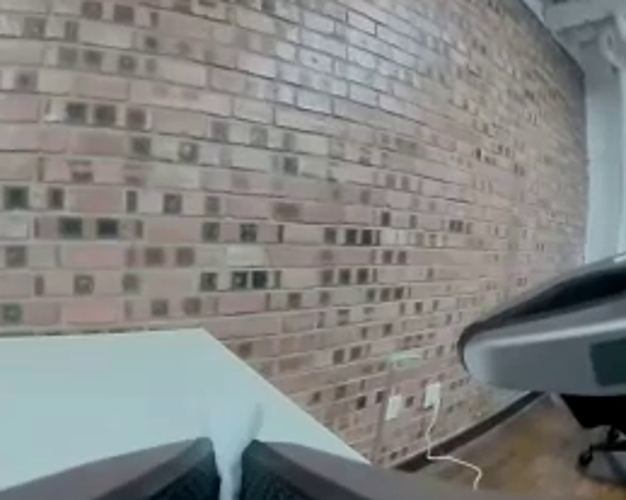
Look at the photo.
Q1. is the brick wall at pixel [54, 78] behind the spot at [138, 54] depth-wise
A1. nope

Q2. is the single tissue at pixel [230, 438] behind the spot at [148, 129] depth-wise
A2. nope

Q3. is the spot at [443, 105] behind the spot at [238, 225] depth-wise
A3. yep

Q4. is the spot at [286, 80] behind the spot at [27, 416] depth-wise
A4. yep

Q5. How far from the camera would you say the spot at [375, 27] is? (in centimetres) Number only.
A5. 110.6

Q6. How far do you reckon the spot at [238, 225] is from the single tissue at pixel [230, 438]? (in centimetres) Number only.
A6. 78.6

